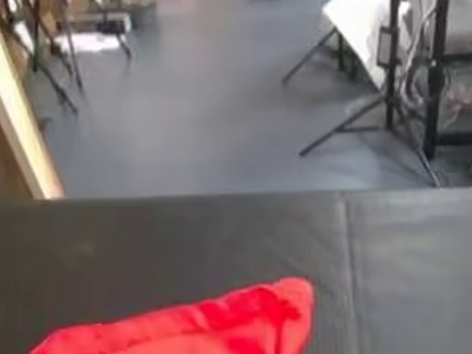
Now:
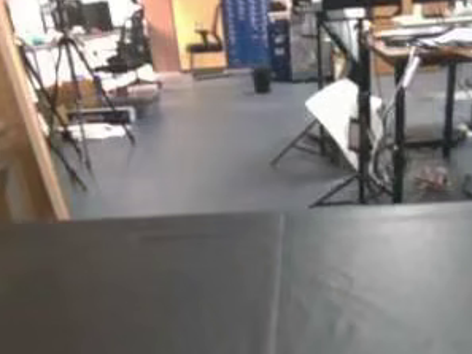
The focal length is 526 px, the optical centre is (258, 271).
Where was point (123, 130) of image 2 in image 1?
[117, 42]
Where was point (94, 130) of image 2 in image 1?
[85, 42]
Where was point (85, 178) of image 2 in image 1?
[75, 98]
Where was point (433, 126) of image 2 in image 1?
[466, 35]
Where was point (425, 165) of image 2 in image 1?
[459, 84]
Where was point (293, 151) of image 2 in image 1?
[307, 66]
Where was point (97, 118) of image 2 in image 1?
[88, 27]
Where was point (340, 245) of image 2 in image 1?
[465, 282]
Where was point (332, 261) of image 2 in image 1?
[460, 326]
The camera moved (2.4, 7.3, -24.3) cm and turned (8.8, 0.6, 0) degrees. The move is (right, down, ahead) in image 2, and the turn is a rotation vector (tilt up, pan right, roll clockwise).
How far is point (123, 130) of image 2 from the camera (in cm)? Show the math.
Same point in image 1: (117, 42)
Lens distortion: small
With the camera's turn undone = (117, 42) rotated by (-8.8, -0.6, 0) degrees = (119, 132)
Shift in x = 119 - 123 = -4 px, too small to triangulate
Depth ≈ 451.7 cm
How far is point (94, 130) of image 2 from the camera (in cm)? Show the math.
Same point in image 1: (85, 42)
Lens distortion: small
With the camera's turn undone = (85, 42) rotated by (-8.8, -0.6, 0) degrees = (88, 132)
Shift in x = 88 - 94 = -6 px, too small to triangulate
Depth ≈ 453.8 cm
